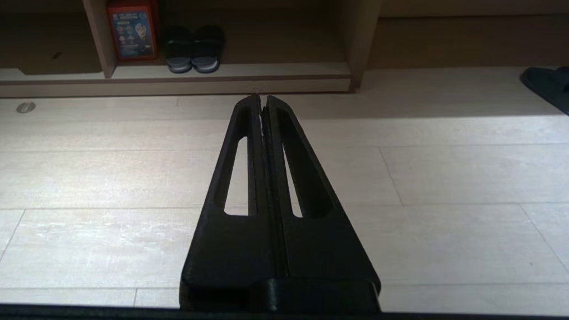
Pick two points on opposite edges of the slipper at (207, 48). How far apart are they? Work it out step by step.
Actual span ≈ 9.4 cm
Edge pixels: (194, 47), (221, 51)
Span in the image = √((221 - 194)² + (51 - 47)²) = 27 px
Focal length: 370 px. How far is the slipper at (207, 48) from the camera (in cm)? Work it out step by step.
Distance from the camera = focal length × actual span / span in the image = 370 × 9.4 / 27 = 128.8 cm
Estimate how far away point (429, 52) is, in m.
1.40
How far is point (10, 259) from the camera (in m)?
0.80
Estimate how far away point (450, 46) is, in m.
1.43
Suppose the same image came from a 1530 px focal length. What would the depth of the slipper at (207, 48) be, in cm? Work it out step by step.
Distance from the camera = focal length × actual span / span in the image = 1530 × 9.4 / 27 = 532.7 cm
